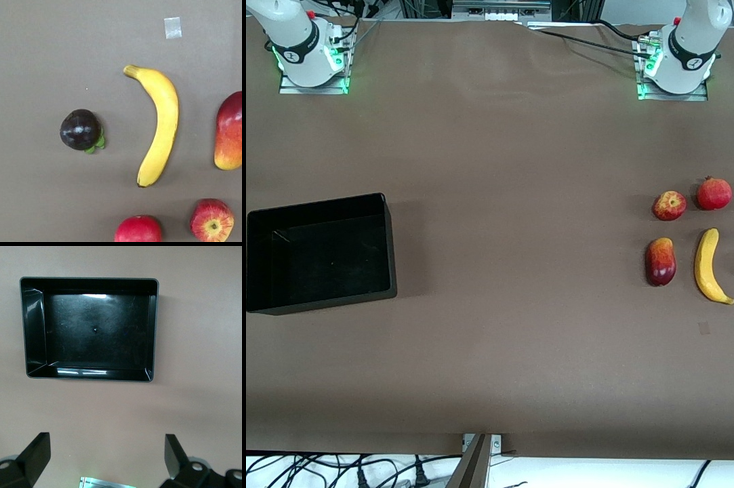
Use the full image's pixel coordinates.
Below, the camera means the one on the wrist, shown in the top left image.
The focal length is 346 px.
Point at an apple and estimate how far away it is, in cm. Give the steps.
Position in the image: (213, 220)
Opposite edges: (202, 241), (222, 201)
Span in pixels = sqrt((222 - 202)^2 + (241 - 201)^2) = 45 px
Physical span ≈ 6.9 cm
Distance from the camera = focal length * physical span / span in pixels = 346 * 6.9 / 45 = 53.1 cm
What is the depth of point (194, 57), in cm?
53.2
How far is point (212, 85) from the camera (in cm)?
54.0
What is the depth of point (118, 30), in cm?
52.5
